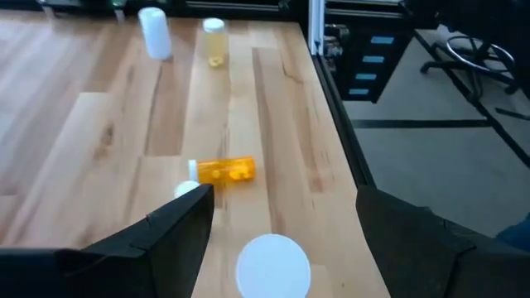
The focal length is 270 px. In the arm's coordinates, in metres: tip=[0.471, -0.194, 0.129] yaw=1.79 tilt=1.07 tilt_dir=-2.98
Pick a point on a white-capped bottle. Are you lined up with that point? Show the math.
White-capped bottle: at (273, 265)
Spot straight below the gripper: (273, 258)
Gap right in the image ≈ -0.001 m
Gap up in the image ≈ -0.004 m
Image right, in the arm's axes = (cos(yaw), sin(yaw)) = (cos(1.79), sin(1.79)) = (-0.217, 0.976)
Image up, in the arm's axes = (-sin(yaw), cos(yaw)) = (-0.976, -0.217)
Move = gap right × image right + gap up × image up = -0.001 × (-0.217, 0.976) + (-0.004) × (-0.976, -0.217) = (0.004, 0.000) m
Target = tip + move = (0.471, -0.194) + (0.004, 0.000) = (0.475, -0.194) m
Distance to move = √(0.004² + 0.000²) = 0.004 m
Lined up (within 0.02 m)? 0.004 < 0.02, so yes
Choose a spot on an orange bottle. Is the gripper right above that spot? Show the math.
Orange bottle: at (222, 170)
Spot straight below the gripper: (273, 258)
Gap right in the image ≈ -0.044 m
Gap up in the image ≈ 0.099 m
Image right, in the arm's axes = (cos(yaw), sin(yaw)) = (cos(1.79), sin(1.79)) = (-0.217, 0.976)
Image up, in the arm's axes = (-sin(yaw), cos(yaw)) = (-0.976, -0.217)
Move = gap right × image right + gap up × image up = -0.044 × (-0.217, 0.976) + 0.099 × (-0.976, -0.217) = (-0.087, -0.064) m
Target = tip + move = (0.471, -0.194) + (-0.087, -0.064) = (0.384, -0.258) m
Distance to move = √((-0.087)² + (-0.064)²) = 0.108 m
Lined up (within 0.02 m)? 0.108 ≥ 0.02, so no
